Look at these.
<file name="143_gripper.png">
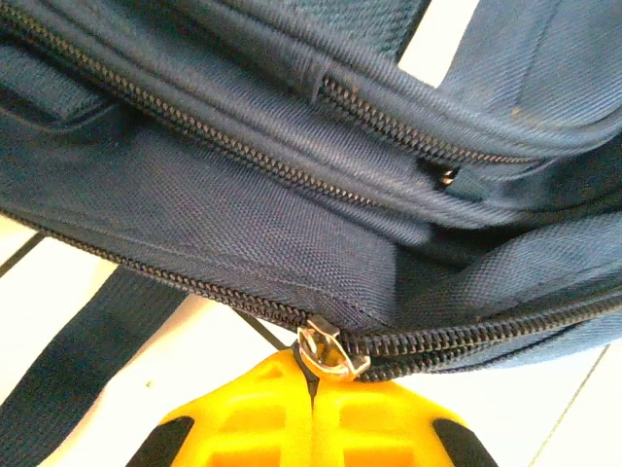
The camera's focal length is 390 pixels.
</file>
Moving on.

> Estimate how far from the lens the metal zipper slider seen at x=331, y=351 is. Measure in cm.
7.8 centimeters
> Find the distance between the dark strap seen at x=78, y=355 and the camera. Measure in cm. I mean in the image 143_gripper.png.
13.5 centimeters
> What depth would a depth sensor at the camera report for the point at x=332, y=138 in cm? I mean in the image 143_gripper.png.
8.2 centimeters
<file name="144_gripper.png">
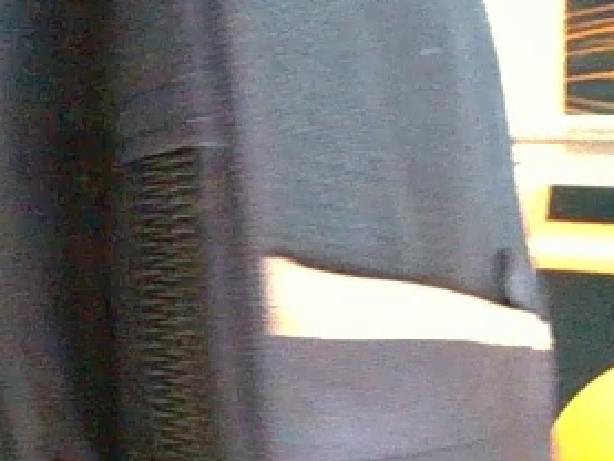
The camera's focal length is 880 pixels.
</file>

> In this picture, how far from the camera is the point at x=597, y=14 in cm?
64.7 centimeters
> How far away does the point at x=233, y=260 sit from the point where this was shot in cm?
10.8 centimeters
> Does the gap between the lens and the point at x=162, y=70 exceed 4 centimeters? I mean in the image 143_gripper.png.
yes
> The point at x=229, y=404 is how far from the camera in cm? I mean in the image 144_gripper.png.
10.6 centimeters
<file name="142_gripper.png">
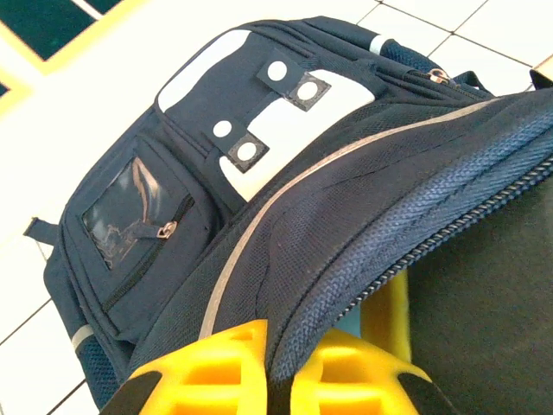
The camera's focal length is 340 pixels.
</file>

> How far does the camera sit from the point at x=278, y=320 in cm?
7.1 centimeters
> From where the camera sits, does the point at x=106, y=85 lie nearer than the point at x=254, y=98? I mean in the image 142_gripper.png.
no
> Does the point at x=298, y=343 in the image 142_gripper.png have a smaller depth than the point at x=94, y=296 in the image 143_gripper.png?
yes
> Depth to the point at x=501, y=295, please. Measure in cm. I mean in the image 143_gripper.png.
8.2 centimeters
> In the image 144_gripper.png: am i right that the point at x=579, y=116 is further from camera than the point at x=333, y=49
yes
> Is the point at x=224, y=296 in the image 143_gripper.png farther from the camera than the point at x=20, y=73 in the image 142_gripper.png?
no
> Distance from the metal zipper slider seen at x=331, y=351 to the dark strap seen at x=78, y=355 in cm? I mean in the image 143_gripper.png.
10.5 centimeters
